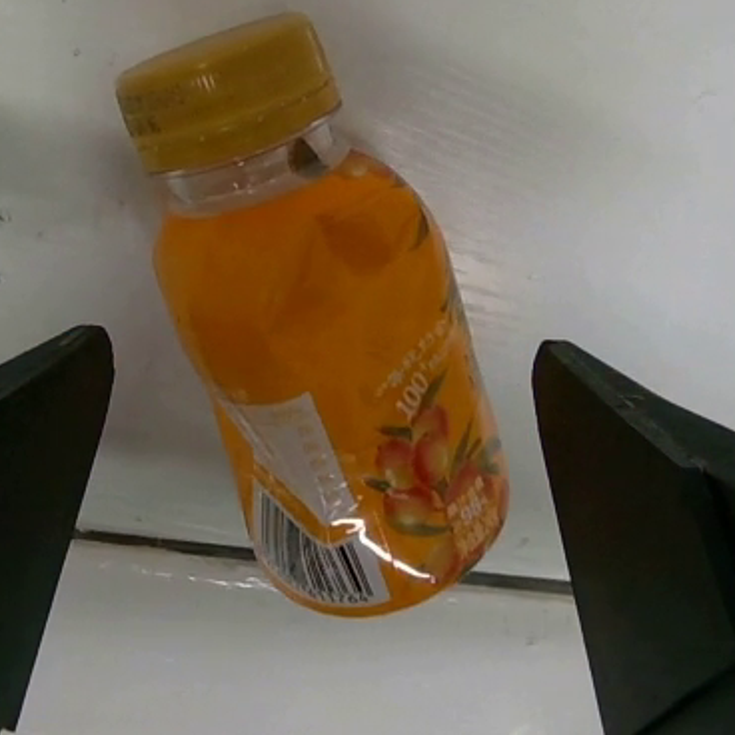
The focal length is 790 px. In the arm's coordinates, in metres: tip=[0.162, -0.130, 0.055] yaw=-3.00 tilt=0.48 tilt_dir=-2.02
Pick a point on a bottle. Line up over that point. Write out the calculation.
Bottle: at (302, 266)
Going straight down, the gripper lands at: (317, 350)
Offset right in the image: about -0.003 m
Offset up in the image: about 0.019 m
Image right, in the arm's axes = (cos(yaw), sin(yaw)) = (cos(-3.00), sin(-3.00)) = (-0.990, -0.141)
Image up, in the arm's axes = (-sin(yaw), cos(yaw)) = (0.141, -0.990)
Move = offset right * image right + offset up * image up = -0.003 * (-0.990, -0.141) + 0.019 * (0.141, -0.990) = (0.006, -0.018) m
Goal = tip + move = (0.162, -0.130) + (0.006, -0.018) = (0.168, -0.148) m
Distance to move = sqrt(0.006^2 + (-0.018)^2) = 0.019 m
Lined up to begin with (within 0.02 m)? 0.019 < 0.02, so yes
